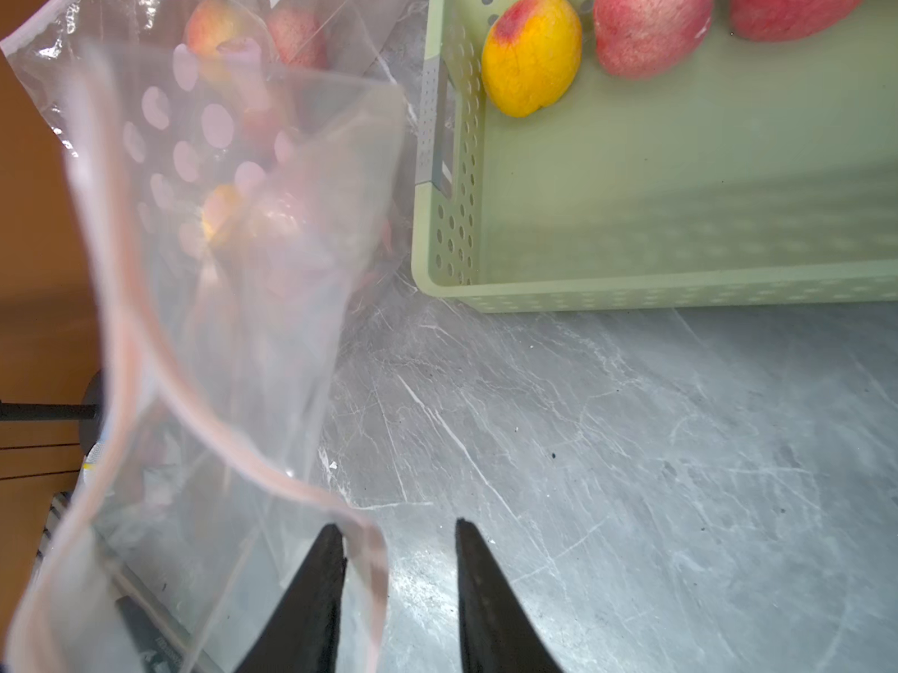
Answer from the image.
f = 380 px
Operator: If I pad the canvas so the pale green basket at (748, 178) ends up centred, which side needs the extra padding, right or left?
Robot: right
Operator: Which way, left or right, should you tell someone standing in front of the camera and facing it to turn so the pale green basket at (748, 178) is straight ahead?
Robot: left
